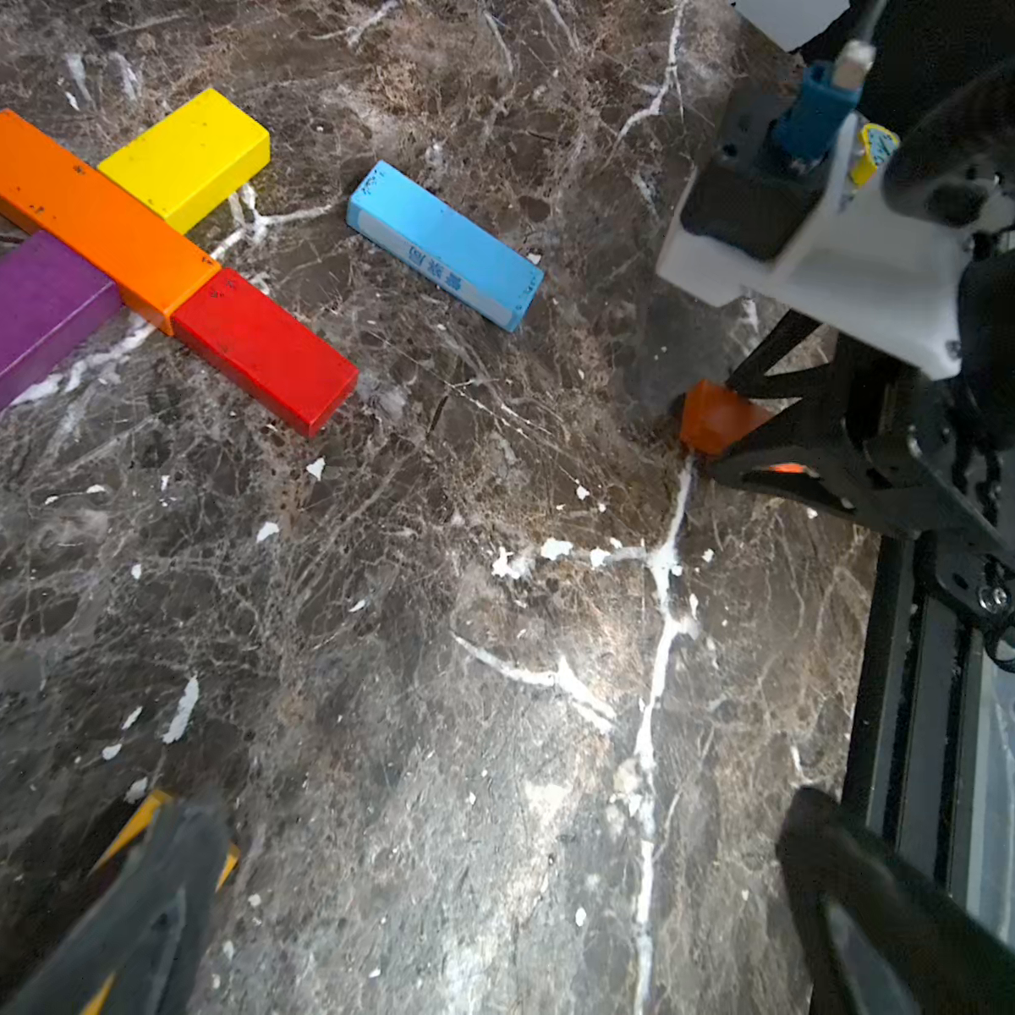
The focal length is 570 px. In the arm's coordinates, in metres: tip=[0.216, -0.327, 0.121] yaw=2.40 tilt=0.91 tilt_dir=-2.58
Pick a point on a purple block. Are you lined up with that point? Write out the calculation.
Purple block: at (1, 324)
Going straight down, the gripper lands at: (388, 780)
Error right in the image ≈ -0.133 m
Error up in the image ≈ 0.126 m
Image right, in the arm's axes = (cos(yaw), sin(yaw)) = (cos(2.40), sin(2.40)) = (-0.737, 0.675)
Image up, in the arm's axes = (-sin(yaw), cos(yaw)) = (-0.675, -0.737)
Move = error right × image right + error up × image up = -0.133 × (-0.737, 0.675) + 0.126 × (-0.675, -0.737) = (0.013, -0.183) m
New position = tip + move = (0.216, -0.327) + (0.013, -0.183) = (0.229, -0.510) m
Length of the move = √(0.013² + (-0.183)²) = 0.183 m
Lined up (within 0.02 m)? 0.183 ≥ 0.02, so no
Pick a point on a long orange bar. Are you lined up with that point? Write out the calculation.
Long orange bar: at (79, 211)
Going straight down, the gripper lands at: (388, 780)
Error right in the image ≈ -0.122 m
Error up in the image ≈ 0.173 m
Image right, in the arm's axes = (cos(yaw), sin(yaw)) = (cos(2.40), sin(2.40)) = (-0.737, 0.675)
Image up, in the arm's axes = (-sin(yaw), cos(yaw)) = (-0.675, -0.737)
Move = error right × image right + error up × image up = -0.122 × (-0.737, 0.675) + 0.173 × (-0.675, -0.737) = (-0.027, -0.210) m
New position = tip + move = (0.216, -0.327) + (-0.027, -0.210) = (0.189, -0.537) m
Length of the move = √((-0.027)² + (-0.210)²) = 0.212 m
Lined up (within 0.02 m)? 0.212 ≥ 0.02, so no
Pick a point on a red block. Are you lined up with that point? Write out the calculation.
Red block: at (263, 350)
Going straight down, the gripper lands at: (388, 780)
Error right in the image ≈ -0.056 m
Error up in the image ≈ 0.134 m
Image right, in the arm's axes = (cos(yaw), sin(yaw)) = (cos(2.40), sin(2.40)) = (-0.737, 0.675)
Image up, in the arm's axes = (-sin(yaw), cos(yaw)) = (-0.675, -0.737)
Move = error right × image right + error up × image up = -0.056 × (-0.737, 0.675) + 0.134 × (-0.675, -0.737) = (-0.049, -0.137) m
New position = tip + move = (0.216, -0.327) + (-0.049, -0.137) = (0.167, -0.464) m
Length of the move = √((-0.049)² + (-0.137)²) = 0.145 m
Lined up (within 0.02 m)? 0.145 ≥ 0.02, so no
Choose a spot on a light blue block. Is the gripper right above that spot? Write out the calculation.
Light blue block: at (443, 245)
Going straight down, the gripper lands at: (388, 780)
Error right in the image ≈ 0.009 m
Error up in the image ≈ 0.198 m
Image right, in the arm's axes = (cos(yaw), sin(yaw)) = (cos(2.40), sin(2.40)) = (-0.737, 0.675)
Image up, in the arm's axes = (-sin(yaw), cos(yaw)) = (-0.675, -0.737)
Move = error right × image right + error up × image up = 0.009 × (-0.737, 0.675) + 0.198 × (-0.675, -0.737) = (-0.140, -0.140) m
New position = tip + move = (0.216, -0.327) + (-0.140, -0.140) = (0.076, -0.467) m
Length of the move = √((-0.140)² + (-0.140)²) = 0.198 m
Lined up (within 0.02 m)? 0.198 ≥ 0.02, so no
